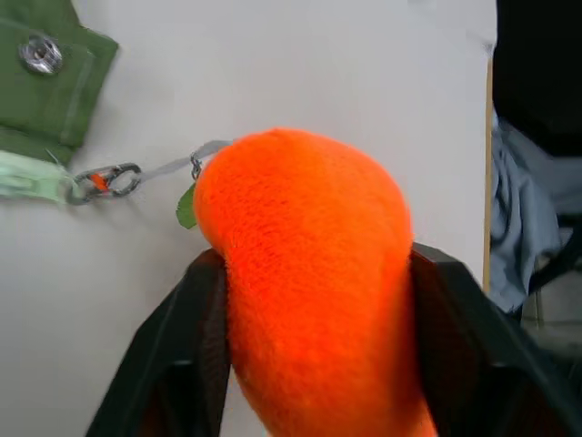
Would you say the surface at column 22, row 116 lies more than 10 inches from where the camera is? no
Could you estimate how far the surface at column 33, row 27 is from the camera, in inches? 5.8 inches
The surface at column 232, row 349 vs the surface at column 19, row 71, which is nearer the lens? the surface at column 232, row 349
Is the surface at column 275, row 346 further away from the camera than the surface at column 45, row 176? no
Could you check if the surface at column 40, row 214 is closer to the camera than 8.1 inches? yes
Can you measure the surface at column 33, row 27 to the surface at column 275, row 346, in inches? 6.5 inches
